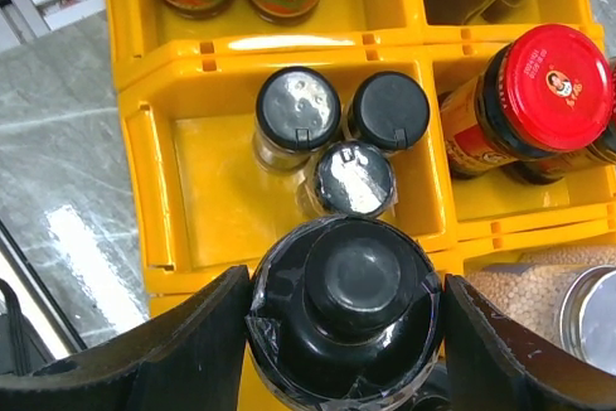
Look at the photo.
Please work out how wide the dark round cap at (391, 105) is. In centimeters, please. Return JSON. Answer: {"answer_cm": 4.0}
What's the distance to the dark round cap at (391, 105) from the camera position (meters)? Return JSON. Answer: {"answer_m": 0.250}
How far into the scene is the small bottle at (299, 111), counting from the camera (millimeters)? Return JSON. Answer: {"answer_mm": 238}
